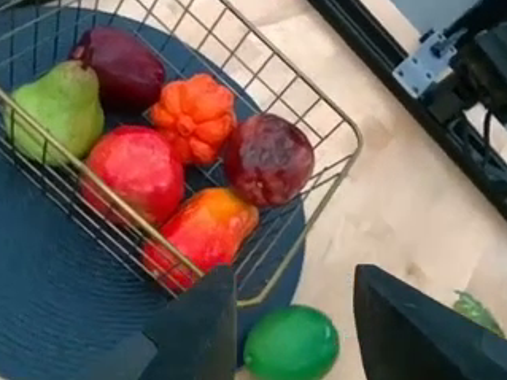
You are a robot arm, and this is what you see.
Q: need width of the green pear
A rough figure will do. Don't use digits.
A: Eight centimetres
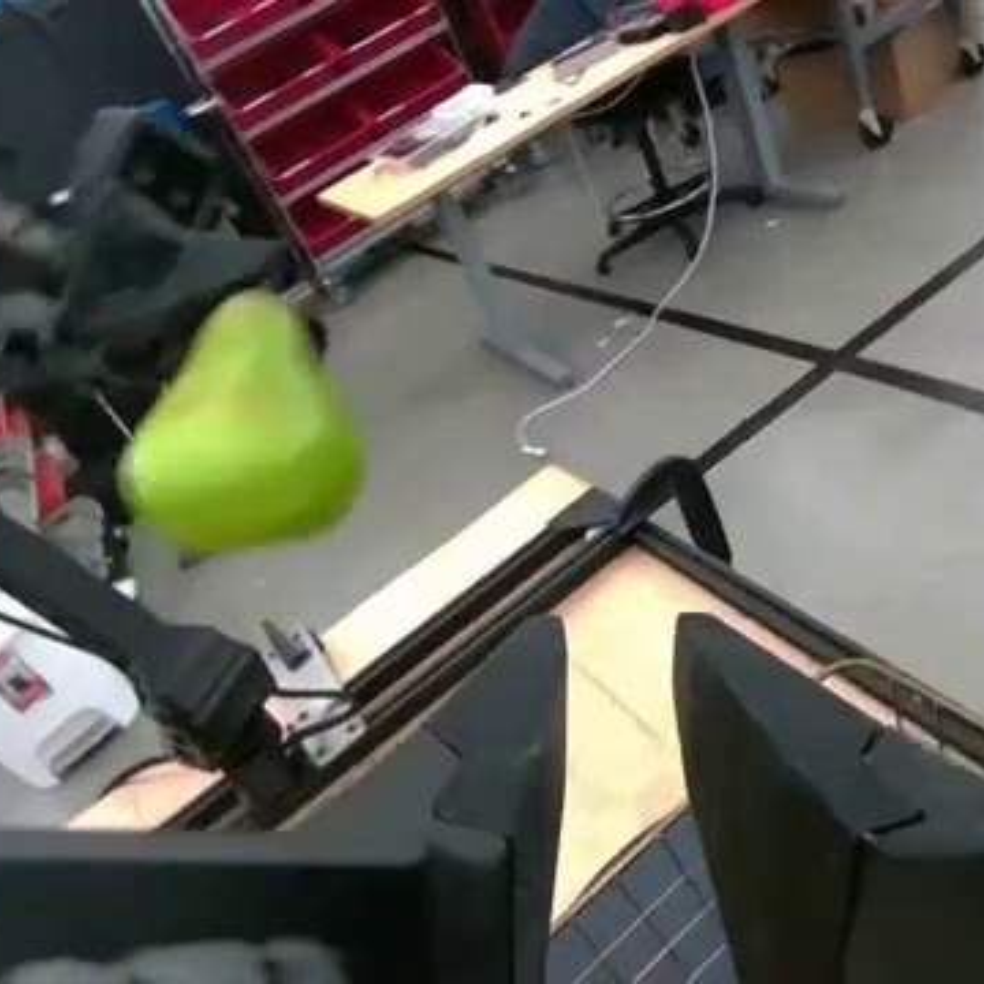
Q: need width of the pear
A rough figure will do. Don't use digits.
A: Seven centimetres
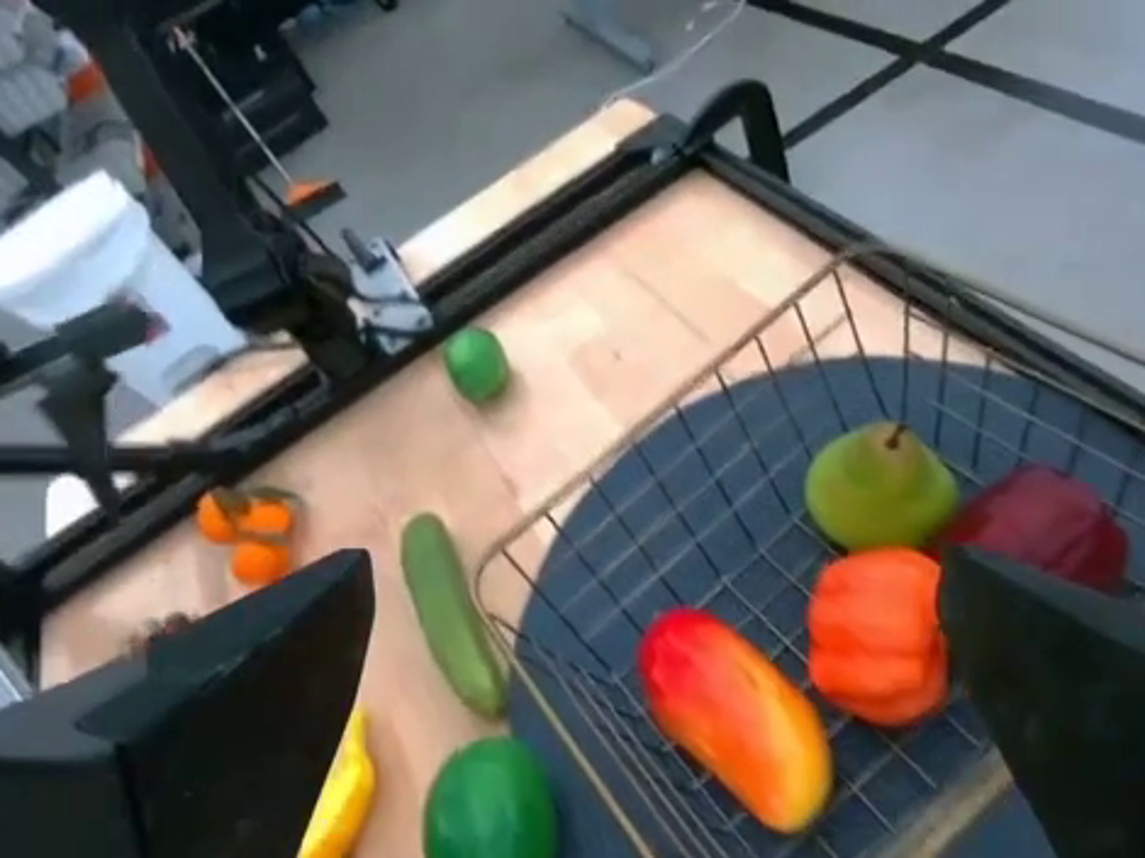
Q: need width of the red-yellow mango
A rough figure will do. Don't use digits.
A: Six centimetres
